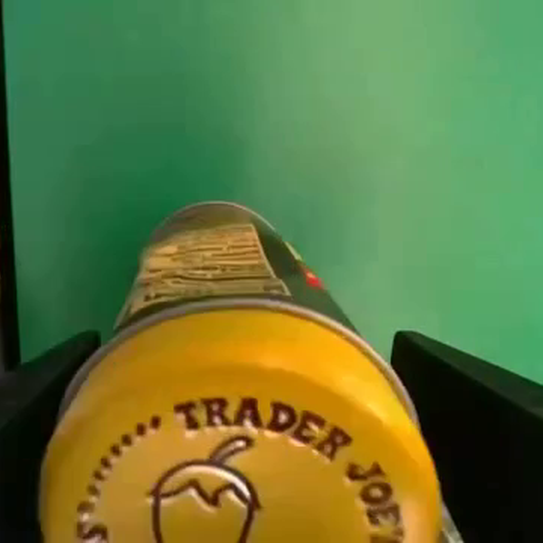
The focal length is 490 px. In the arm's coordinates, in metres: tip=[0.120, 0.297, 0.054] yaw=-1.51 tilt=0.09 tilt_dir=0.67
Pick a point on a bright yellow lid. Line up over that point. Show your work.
Bright yellow lid: at (239, 438)
Where the gripper would land: (250, 285)
Error right in the picture ≈ -0.005 m
Error up in the picture ≈ 0.017 m (measured in the arm's xy plane; from this camera angle, the point appears below the landing spot)
Picture right, in the arm's axes = (cos(yaw), sin(yaw)) = (cos(-1.51), sin(-1.51)) = (0.061, -0.998)
Picture up, in the arm's axes = (-sin(yaw), cos(yaw)) = (0.998, 0.061)
Move = error right × picture right + error up × picture up = -0.005 × (0.061, -0.998) + 0.017 × (0.998, 0.061) = (0.017, 0.006) m
Target = tip + move = (0.120, 0.297) + (0.017, 0.006) = (0.137, 0.303) m
Length of the move = √(0.017² + 0.006²) = 0.018 m
Lined up to begin with (within 0.02 m)? 0.018 < 0.02, so yes
